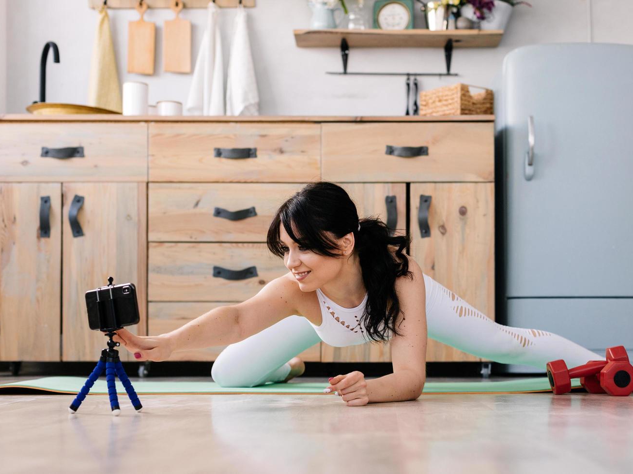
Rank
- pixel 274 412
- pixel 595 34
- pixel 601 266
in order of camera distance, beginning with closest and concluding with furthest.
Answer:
pixel 274 412
pixel 601 266
pixel 595 34

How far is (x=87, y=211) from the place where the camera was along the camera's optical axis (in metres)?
2.86

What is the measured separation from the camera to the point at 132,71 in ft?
11.3

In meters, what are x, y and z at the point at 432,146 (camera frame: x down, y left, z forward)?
(-0.38, -0.49, 2.82)

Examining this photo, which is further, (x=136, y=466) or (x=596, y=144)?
(x=596, y=144)

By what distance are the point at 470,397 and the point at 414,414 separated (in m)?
0.42

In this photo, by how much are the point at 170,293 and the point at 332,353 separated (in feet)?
2.36

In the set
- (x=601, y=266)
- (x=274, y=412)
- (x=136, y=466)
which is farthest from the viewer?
(x=601, y=266)

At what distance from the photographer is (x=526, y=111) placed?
2.86m

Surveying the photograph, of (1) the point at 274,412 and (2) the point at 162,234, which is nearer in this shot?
(1) the point at 274,412

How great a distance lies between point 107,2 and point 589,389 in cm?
293

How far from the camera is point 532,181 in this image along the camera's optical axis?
284 cm

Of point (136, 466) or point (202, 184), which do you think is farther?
point (202, 184)

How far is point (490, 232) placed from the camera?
2.80m

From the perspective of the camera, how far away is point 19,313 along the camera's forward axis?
2.83 m

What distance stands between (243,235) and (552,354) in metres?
1.35

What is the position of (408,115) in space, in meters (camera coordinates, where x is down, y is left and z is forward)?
(-0.59, -0.44, 3.24)

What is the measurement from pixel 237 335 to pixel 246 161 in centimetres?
135

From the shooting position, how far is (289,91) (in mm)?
3435

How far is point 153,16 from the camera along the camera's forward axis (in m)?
3.46

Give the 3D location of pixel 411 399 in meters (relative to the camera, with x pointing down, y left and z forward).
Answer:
(0.38, -0.23, 1.58)

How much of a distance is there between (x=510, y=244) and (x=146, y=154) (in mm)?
1588

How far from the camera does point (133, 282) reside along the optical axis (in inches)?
111
